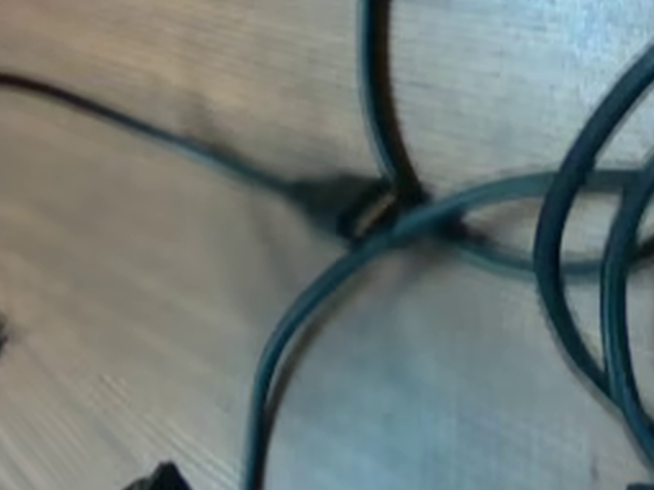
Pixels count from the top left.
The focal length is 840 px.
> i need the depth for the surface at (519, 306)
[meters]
About 0.211 m
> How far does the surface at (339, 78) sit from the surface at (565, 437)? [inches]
About 4.8 in
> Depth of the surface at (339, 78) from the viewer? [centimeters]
About 25.2 cm
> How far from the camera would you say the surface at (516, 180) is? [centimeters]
About 20.8 cm
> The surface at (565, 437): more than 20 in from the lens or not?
No
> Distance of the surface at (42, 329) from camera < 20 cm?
No
